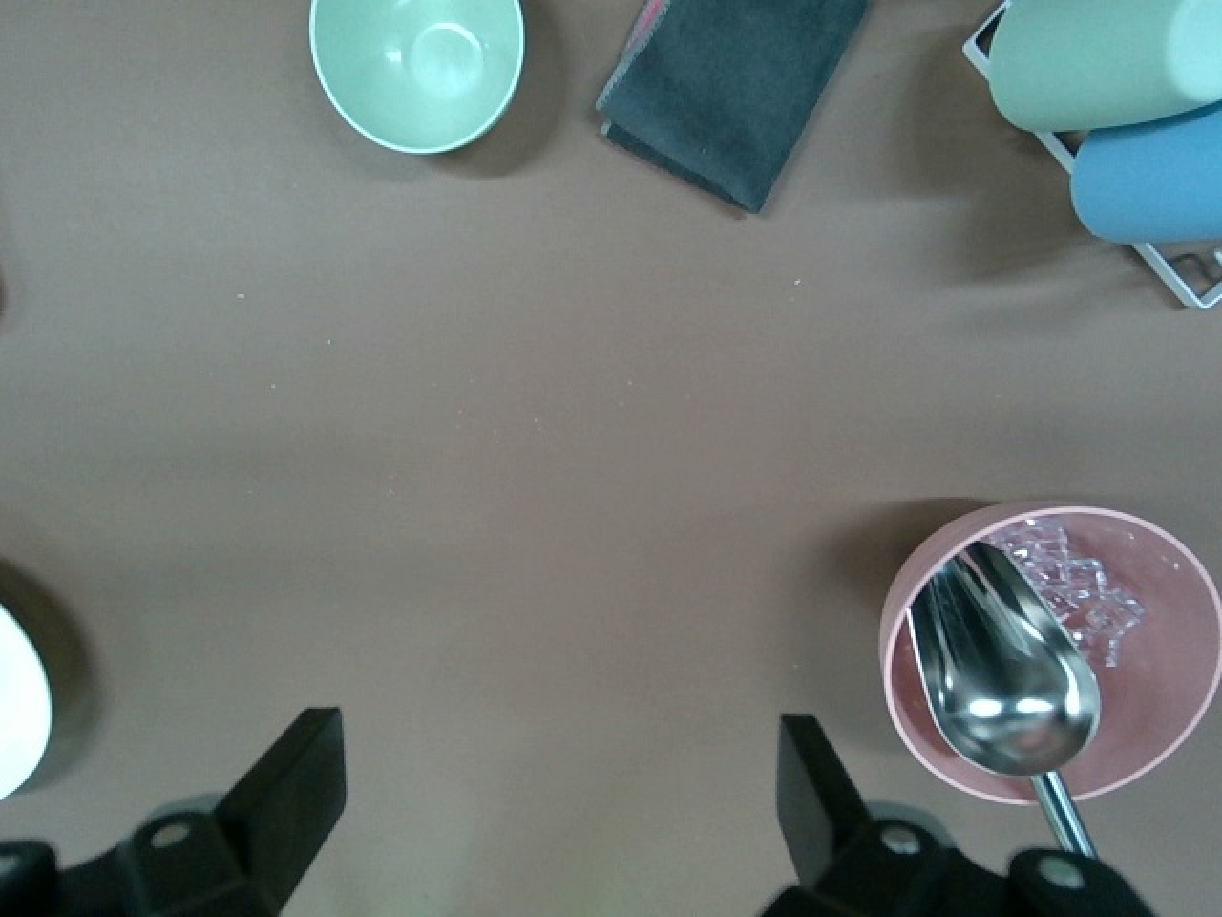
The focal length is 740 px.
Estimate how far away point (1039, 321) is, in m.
0.476
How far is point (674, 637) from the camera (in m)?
0.545
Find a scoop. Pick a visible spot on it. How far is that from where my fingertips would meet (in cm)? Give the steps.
Where the fingertips would meet: pixel (567, 730), depth ≈ 16.4 cm
Scoop: pixel (1001, 681), depth ≈ 45.2 cm
Ahead = object depth - fingertip depth = 45.2 - 16.4 = 28.8 cm
Right of the fingertips ≈ 24.8 cm
Down from the fingertips ≈ 7.5 cm
Distance = √(ahead² + right² + down²) = √(28.8² + 24.8² + 7.5²) = 38.7 cm
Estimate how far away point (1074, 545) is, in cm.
48.1
